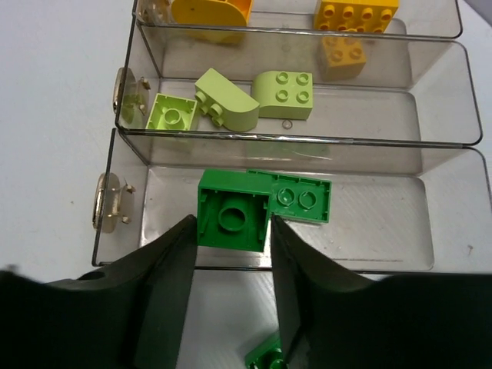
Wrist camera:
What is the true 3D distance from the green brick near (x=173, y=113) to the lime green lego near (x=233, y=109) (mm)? Roughly 48 millimetres in a straight line.
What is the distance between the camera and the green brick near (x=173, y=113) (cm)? About 22.8 centimetres.
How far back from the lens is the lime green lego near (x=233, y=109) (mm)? I'd say 216 millimetres.
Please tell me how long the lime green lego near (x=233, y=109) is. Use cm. I'd guess 5.6 centimetres.
